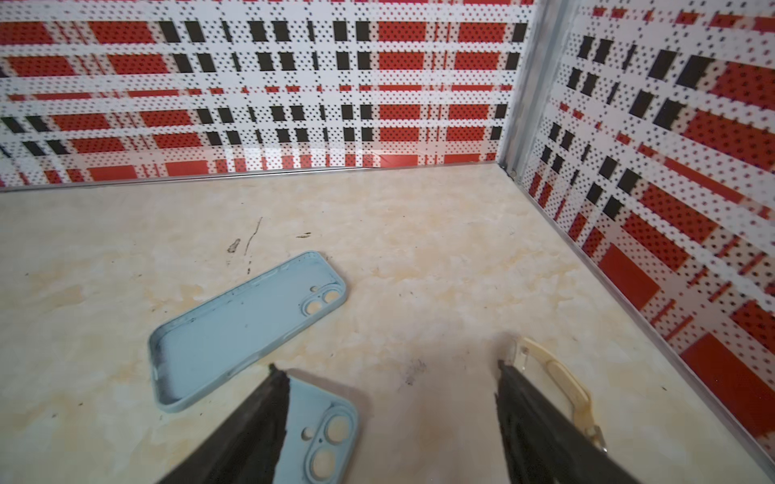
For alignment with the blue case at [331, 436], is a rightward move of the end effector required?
No.
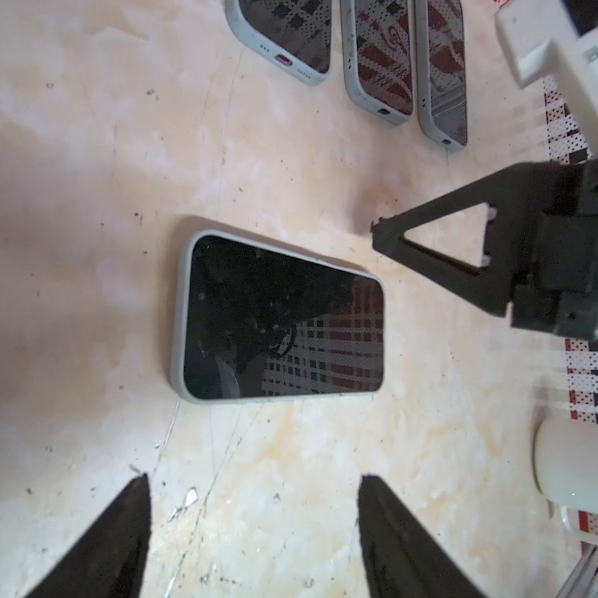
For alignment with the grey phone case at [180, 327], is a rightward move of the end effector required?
No.
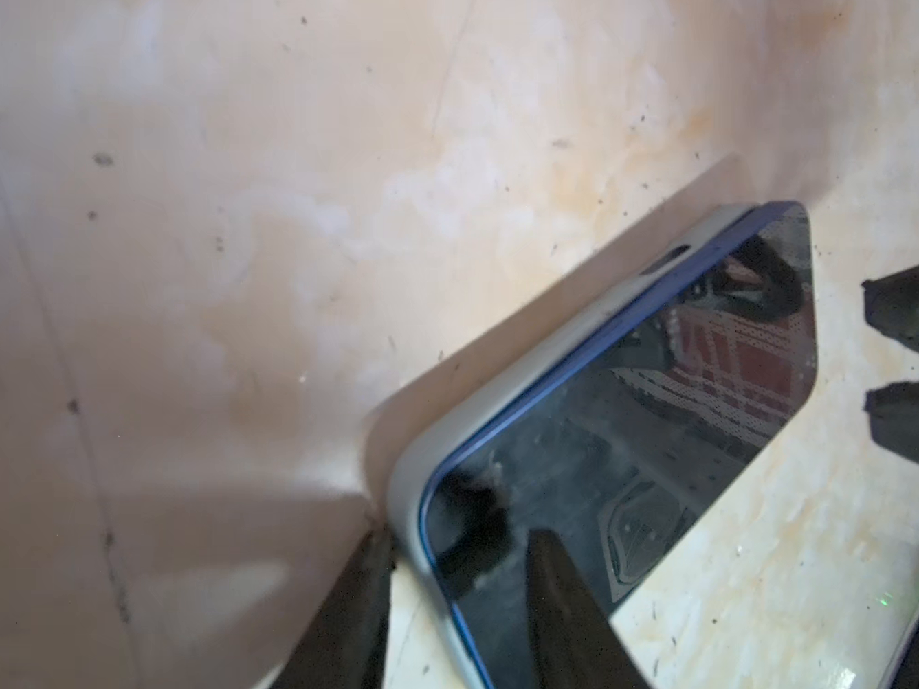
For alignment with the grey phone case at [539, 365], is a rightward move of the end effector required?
Yes.
